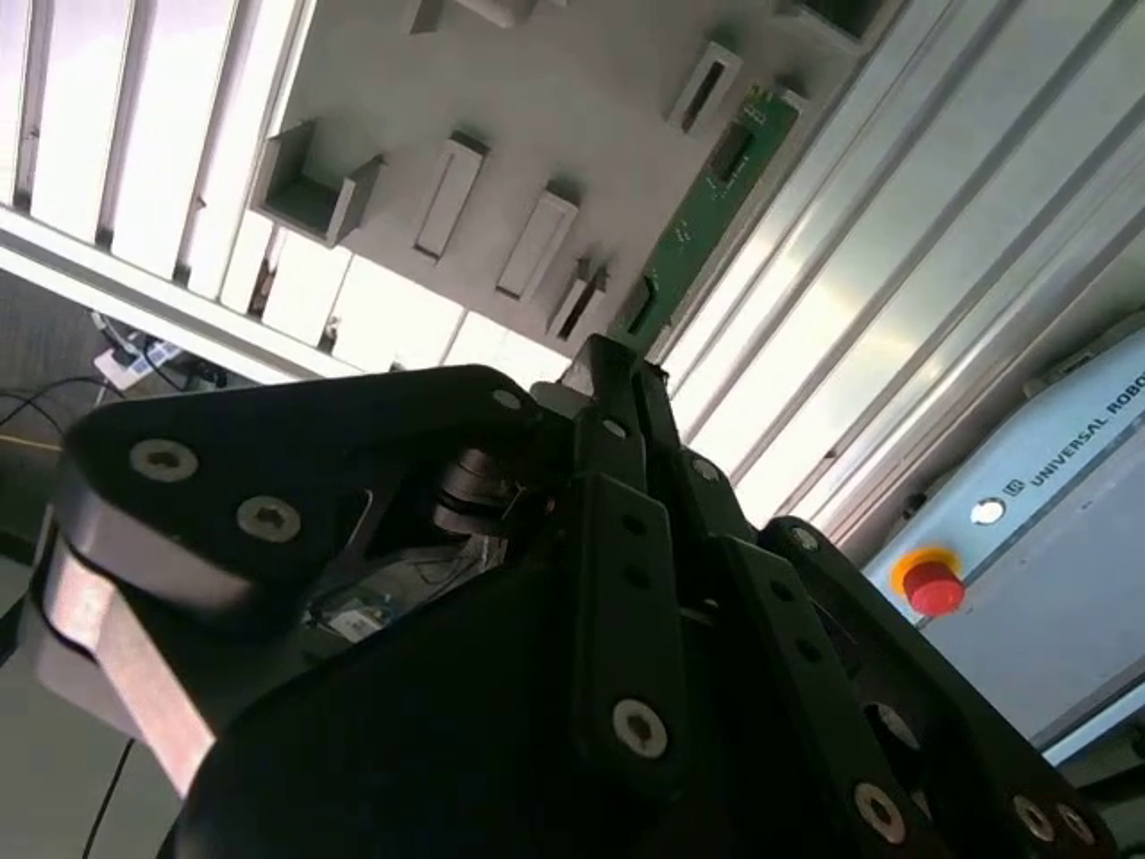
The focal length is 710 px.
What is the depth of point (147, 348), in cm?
128.5
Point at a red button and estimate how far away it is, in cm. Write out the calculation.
Position in the image: (936, 591)
Opposite edges: (904, 589), (963, 589)
Apparent span = 963 − 904 = 59 px
True span ≈ 3.0 cm
Distance = focal length × true span ÷ apparent span = 710 × 3.0 ÷ 59 = 36.1 cm
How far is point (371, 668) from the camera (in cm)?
6.7
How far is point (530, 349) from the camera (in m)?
0.38
